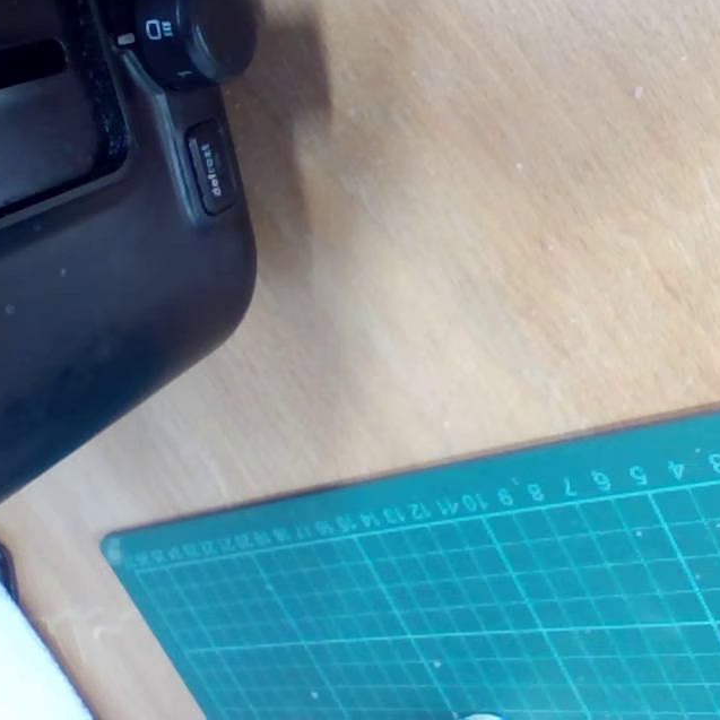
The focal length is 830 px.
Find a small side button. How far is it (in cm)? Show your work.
Pixel: (209, 147)
Endpoints: (204, 123), (223, 211)
Span in the image = √((223 − 204)² + (211 − 123)²) = 90 px
True span ≈ 2.9 cm
Depth = focal length × true span ÷ span in the image = 830 × 2.9 ÷ 90 = 26.7 cm
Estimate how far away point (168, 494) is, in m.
0.470
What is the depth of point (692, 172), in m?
0.262
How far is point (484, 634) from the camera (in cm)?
38.9
